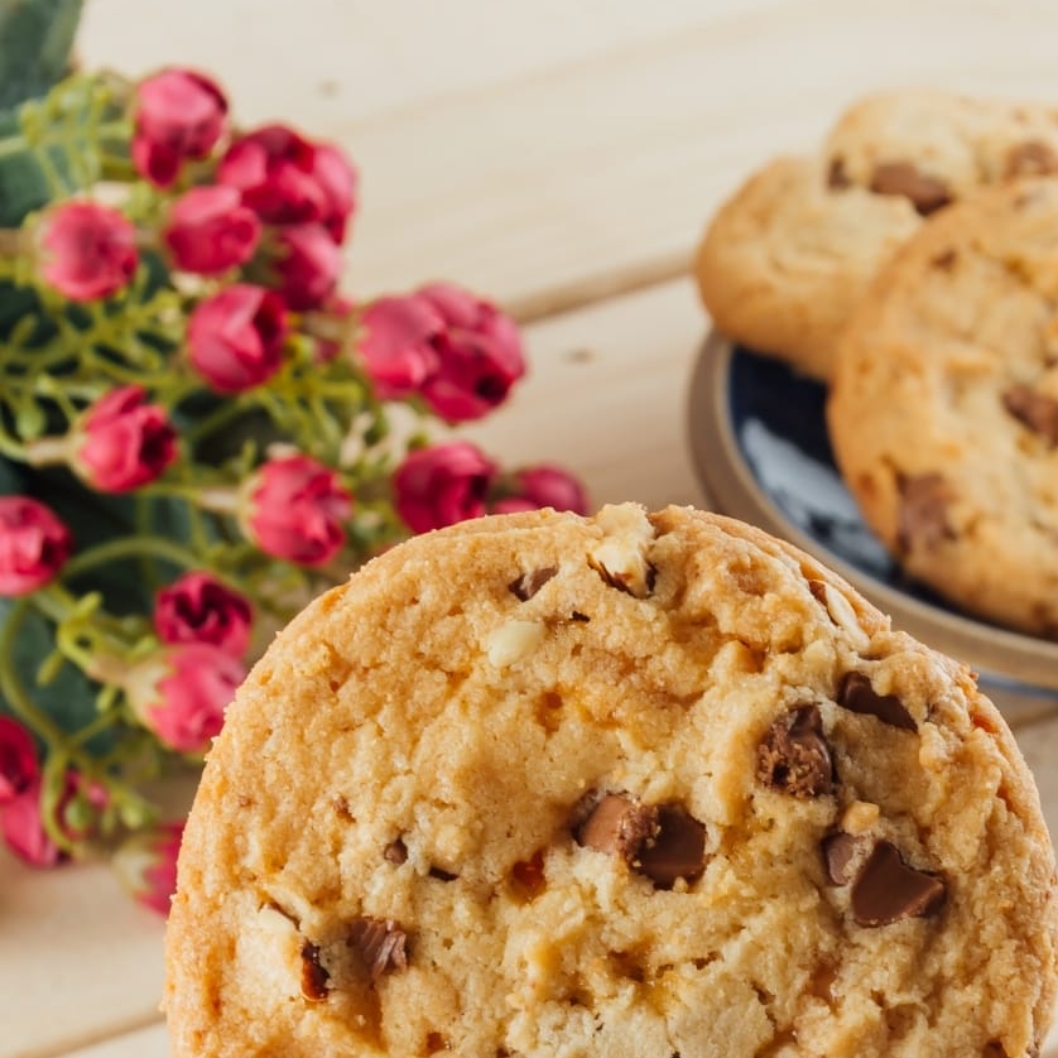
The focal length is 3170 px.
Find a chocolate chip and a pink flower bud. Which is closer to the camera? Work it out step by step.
Chocolate chip: at (645, 838), depth: about 32.3 cm
Pink flower bud: at (470, 354), depth: about 45.6 cm
Comparison: 32.3 < 45.6
Closer to the camera: chocolate chip
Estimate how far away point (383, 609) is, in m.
0.327
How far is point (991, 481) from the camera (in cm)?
46.9
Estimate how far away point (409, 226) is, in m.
0.602
